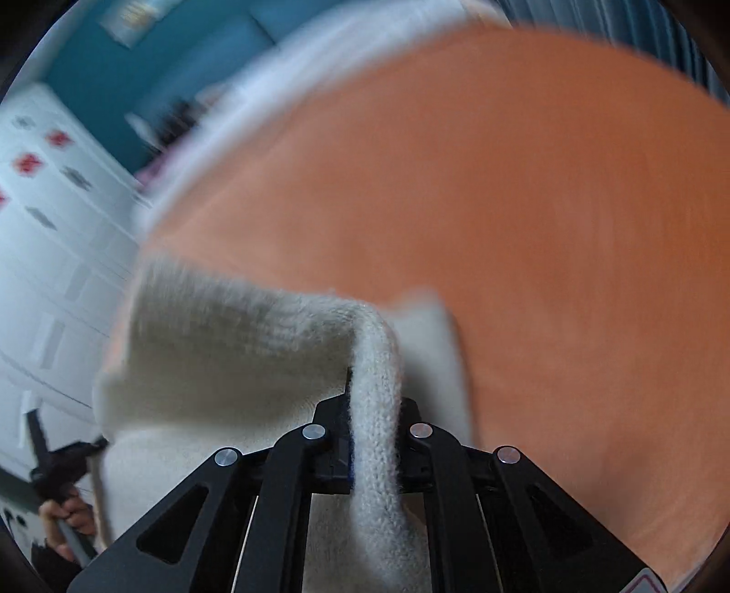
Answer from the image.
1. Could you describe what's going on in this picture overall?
A black gripper is pinching a fold of pale, fuzzy fabric above a large orange-brown surface. At the lower left, a hand holds another black device near the fabric's edge. The blurry background shows white panels with red decorations and a teal wall.
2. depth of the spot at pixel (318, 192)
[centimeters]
31.0
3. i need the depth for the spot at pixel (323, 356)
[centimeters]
12.6
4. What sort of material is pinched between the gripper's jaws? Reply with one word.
Fabric
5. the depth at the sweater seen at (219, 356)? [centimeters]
12.6
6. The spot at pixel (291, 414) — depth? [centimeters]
14.9
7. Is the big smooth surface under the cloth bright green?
No, it's orange-brown.
